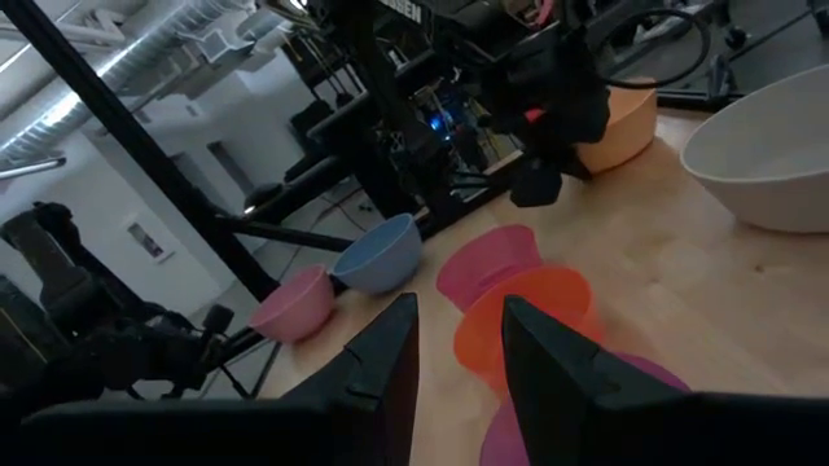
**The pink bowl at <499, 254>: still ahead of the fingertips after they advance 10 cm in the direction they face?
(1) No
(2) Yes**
2

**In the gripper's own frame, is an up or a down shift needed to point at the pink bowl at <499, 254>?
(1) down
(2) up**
1

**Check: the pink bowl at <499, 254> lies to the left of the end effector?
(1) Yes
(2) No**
2

